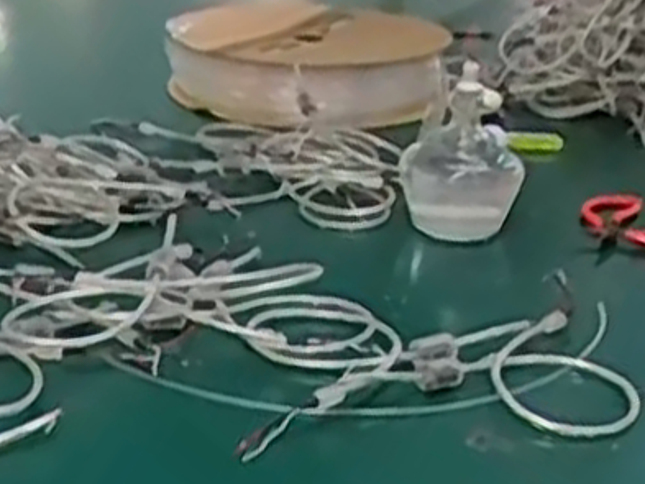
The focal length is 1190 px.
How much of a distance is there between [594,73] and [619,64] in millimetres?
27

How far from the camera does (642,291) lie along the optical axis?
82.0 cm

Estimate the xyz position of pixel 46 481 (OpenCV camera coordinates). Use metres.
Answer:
(-0.134, 0.117, 0.575)

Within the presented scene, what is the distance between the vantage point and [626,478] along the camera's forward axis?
0.608m

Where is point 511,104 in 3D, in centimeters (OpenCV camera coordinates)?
(19.0, -13.9, 121.5)

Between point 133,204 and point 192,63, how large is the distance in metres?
0.304

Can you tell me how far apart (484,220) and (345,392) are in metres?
0.294

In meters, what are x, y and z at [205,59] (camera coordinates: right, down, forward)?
(-0.110, -0.173, 1.126)

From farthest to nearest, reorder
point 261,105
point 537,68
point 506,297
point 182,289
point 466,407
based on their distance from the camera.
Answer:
1. point 537,68
2. point 261,105
3. point 506,297
4. point 182,289
5. point 466,407

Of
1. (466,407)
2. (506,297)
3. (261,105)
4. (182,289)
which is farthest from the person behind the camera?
(261,105)

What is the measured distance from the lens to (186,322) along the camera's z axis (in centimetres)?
69.2

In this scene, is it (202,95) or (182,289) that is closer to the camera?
(182,289)

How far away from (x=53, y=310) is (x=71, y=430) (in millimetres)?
118

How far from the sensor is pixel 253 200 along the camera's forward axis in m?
0.930

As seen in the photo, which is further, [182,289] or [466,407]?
[182,289]

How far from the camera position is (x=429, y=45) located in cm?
122.7

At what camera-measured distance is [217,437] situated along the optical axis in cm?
62.6

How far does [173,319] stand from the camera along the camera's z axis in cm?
69.4

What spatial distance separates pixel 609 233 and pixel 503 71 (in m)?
0.400

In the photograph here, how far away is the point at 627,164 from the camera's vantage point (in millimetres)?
1147

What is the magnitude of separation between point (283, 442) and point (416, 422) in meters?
0.072

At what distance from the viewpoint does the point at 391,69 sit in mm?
1149

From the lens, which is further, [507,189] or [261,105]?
[261,105]
